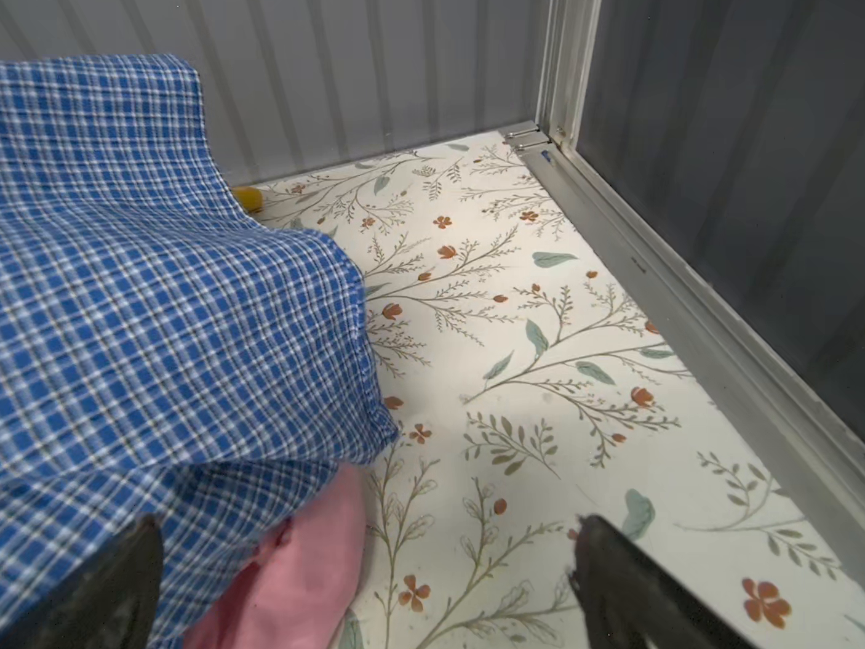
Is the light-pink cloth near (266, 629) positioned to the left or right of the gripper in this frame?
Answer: left
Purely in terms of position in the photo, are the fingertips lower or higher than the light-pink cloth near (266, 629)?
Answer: higher
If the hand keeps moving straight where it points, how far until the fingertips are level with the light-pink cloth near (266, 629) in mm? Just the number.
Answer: 37
